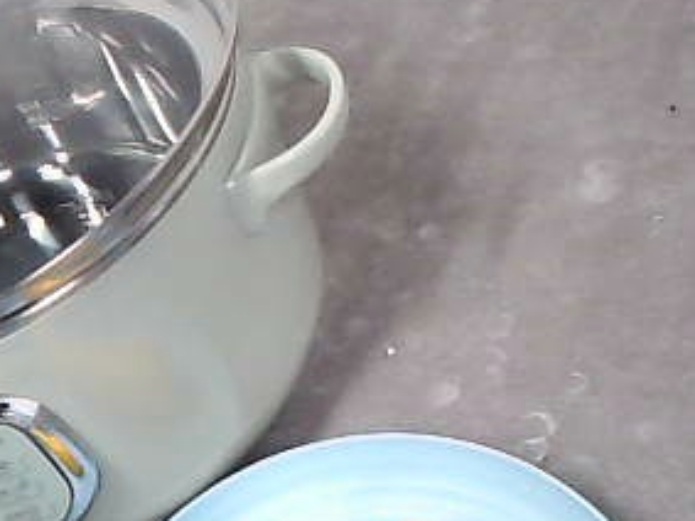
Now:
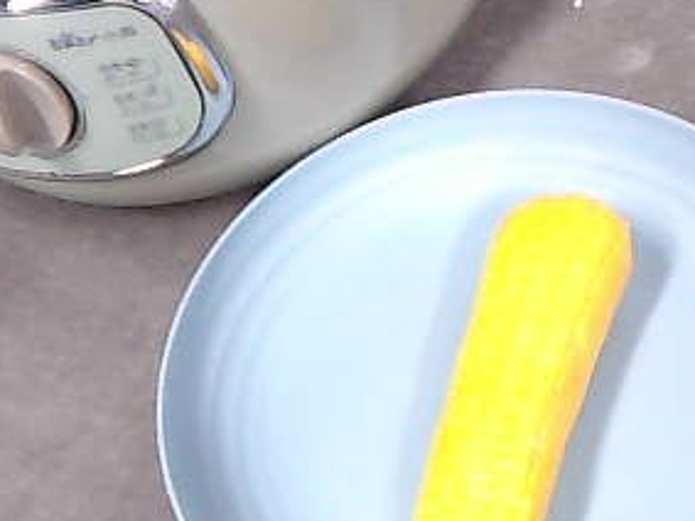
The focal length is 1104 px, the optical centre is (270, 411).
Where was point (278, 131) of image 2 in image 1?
[145, 495]
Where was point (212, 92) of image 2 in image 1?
[78, 476]
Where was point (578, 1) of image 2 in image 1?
[391, 349]
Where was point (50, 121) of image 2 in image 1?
out of view
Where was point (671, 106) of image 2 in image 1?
[484, 431]
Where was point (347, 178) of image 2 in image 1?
out of view
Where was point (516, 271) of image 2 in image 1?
out of view
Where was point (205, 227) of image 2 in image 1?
out of view
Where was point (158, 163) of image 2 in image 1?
out of view
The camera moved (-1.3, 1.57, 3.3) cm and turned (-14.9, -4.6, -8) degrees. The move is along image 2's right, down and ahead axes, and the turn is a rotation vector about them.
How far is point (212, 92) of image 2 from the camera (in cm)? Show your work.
Match in image 1: (78, 476)
Lens distortion: small
Without the rotation = (78, 476) rotated by (14.9, 4.6, 8) degrees = (178, 166)
Disparity in y = 166 - 92 = 74 px
Pixels from centre = 166 - 411 = -245 px
Depth = (focal length * move down - pixels from centre * move ahead) / disparity = (1104 * 1.57 - (-245) * 3.3) / 74 = (1733.28 - (-808.5)) / 74 = 2541.78 / 74 = 34.3 cm
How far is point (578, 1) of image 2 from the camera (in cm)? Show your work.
Match in image 1: (391, 349)
Lens distortion: small
Without the rotation = (391, 349) rotated by (14.9, 4.6, 8) degrees = (519, 73)
Disparity in y = 73 - 1 = 72 px
Pixels from centre = 73 - 411 = -338 px
Depth = (focal length * move down - pixels from centre * move ahead) / disparity = (1104 * 1.57 - (-338) * 3.3) / 72 = (1733.28 - (-1115.4)) / 72 = 2848.68 / 72 = 39.6 cm
